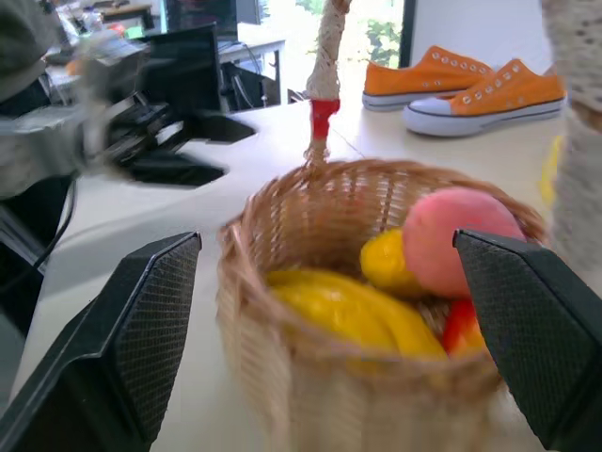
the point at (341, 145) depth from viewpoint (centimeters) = 58.5
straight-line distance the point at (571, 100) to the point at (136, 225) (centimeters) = 40.5
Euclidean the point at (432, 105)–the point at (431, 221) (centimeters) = 40.7
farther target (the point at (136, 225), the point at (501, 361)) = point at (136, 225)
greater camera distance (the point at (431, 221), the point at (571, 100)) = point at (431, 221)
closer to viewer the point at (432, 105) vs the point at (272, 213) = point at (272, 213)
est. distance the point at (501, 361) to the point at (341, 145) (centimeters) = 52.9
